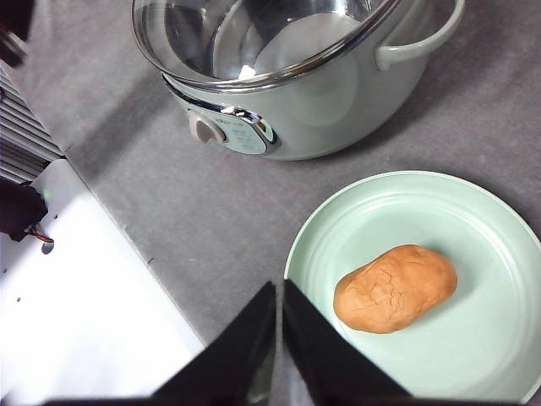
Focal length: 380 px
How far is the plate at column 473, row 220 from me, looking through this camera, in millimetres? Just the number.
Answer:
310
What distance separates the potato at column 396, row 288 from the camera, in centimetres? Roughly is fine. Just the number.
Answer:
27
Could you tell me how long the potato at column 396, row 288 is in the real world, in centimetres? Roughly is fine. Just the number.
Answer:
9
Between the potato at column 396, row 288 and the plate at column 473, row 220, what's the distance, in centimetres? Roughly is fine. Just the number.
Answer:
10
